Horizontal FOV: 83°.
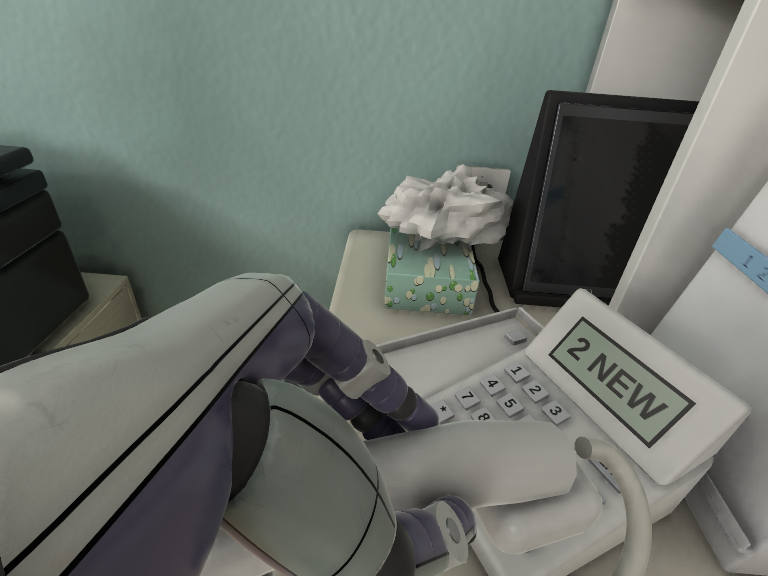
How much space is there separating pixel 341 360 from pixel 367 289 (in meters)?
0.452

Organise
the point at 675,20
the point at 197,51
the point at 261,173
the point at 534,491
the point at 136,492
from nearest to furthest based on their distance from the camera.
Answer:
the point at 136,492 → the point at 534,491 → the point at 675,20 → the point at 197,51 → the point at 261,173

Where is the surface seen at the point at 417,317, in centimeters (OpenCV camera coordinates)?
(4.3, 3.8, 55.0)

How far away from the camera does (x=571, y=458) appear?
0.576 ft

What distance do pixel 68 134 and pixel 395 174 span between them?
524 millimetres

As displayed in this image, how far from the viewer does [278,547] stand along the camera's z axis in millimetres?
79

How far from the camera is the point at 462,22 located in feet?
1.882

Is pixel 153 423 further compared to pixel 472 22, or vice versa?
pixel 472 22

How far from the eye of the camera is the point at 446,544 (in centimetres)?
11.8

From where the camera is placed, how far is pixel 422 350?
448 mm

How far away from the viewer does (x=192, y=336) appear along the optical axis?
3.14 inches

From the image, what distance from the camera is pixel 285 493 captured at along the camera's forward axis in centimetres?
7.6

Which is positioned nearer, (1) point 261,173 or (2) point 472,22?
(2) point 472,22

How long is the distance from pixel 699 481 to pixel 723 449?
3.1 centimetres

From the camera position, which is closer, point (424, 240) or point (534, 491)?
point (534, 491)

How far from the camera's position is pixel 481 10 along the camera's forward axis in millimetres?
565

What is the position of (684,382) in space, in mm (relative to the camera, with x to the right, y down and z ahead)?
(219, 69, 314)

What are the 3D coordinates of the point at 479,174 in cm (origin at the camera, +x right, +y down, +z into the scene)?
(15.0, -17.8, 67.8)

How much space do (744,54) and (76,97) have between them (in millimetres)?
820

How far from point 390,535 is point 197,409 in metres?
0.052

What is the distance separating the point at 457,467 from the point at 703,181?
396mm

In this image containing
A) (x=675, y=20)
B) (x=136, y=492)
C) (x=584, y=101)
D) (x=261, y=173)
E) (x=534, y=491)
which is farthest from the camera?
(x=261, y=173)

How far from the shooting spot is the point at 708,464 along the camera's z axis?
315 mm
